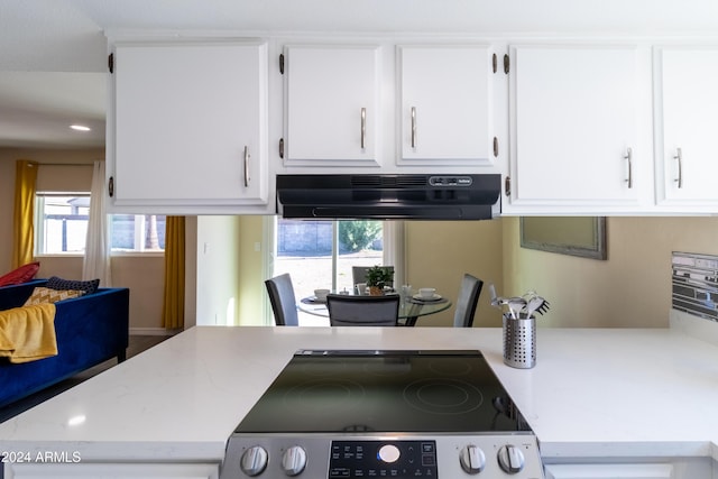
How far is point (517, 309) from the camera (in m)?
1.169
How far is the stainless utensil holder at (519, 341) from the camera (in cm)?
116.2
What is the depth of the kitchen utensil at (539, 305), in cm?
115.3
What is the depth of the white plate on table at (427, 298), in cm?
282.2
